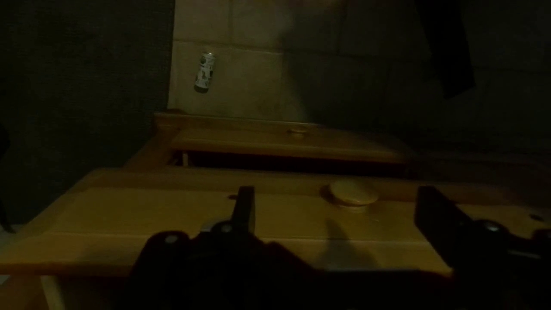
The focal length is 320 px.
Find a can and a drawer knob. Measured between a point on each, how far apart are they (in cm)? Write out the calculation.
Can: at (205, 71), depth: about 83.1 cm
Drawer knob: at (353, 192), depth: about 28.1 cm
Offset across the image: about 36.4 cm
Depth offset = 83.1 - 28.1 = 55.0 cm
Distance = sqrt(offset across the image^2 + depth offset^2) = sqrt(36.4^2 + 55.0^2) = 66.0 cm
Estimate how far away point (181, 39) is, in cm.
81.1
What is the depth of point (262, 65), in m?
0.839
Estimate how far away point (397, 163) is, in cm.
66.9
